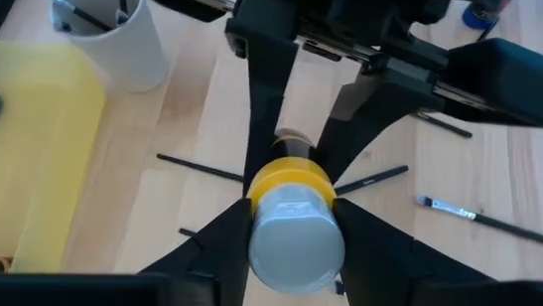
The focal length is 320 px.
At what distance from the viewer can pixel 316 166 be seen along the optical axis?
11.9cm

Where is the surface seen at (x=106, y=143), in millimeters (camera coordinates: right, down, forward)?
(-182, -10, 348)

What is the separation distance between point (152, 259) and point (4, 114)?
0.250 m

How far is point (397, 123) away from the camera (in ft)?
1.157

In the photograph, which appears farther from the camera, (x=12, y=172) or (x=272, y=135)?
(x=12, y=172)

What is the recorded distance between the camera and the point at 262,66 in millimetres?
131

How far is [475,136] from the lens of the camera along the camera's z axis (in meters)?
0.347

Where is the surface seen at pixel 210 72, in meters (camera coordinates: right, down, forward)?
(-0.072, -0.095, 0.377)

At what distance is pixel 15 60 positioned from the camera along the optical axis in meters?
0.355

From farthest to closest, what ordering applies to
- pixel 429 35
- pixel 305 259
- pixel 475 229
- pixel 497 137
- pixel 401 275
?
pixel 429 35
pixel 497 137
pixel 475 229
pixel 305 259
pixel 401 275

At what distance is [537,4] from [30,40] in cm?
63.6

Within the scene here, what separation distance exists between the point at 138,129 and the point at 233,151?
4.37 inches

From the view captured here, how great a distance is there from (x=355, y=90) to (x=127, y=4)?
0.255 m

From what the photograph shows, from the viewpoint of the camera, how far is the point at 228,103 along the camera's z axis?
1.190ft

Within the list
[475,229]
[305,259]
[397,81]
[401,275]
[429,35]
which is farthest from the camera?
[429,35]

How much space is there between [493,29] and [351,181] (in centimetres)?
26.5

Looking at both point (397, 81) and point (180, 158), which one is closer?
point (397, 81)

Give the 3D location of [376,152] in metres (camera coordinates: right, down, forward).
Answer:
(0.110, 0.000, 0.342)

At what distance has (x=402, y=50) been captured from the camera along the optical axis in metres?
0.138

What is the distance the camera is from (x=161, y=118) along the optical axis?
357mm

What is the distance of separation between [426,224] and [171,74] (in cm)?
32.0

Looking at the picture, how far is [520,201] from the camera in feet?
1.061

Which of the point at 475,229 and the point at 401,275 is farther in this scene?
the point at 475,229
